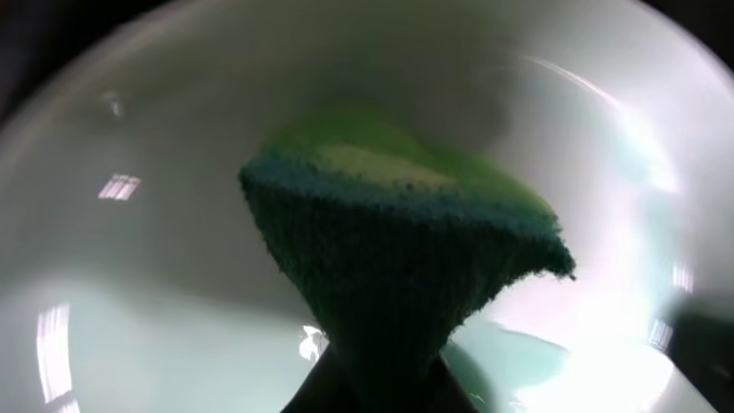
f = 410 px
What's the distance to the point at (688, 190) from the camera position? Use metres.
0.098 m.
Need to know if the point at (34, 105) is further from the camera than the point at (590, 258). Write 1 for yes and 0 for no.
0
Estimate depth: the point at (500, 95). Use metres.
0.091 m.
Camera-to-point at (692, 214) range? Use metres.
0.100 m.
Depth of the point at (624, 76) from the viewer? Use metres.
0.091 m.
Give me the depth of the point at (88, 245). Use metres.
0.092 m.
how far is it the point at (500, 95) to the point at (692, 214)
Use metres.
0.060 m.
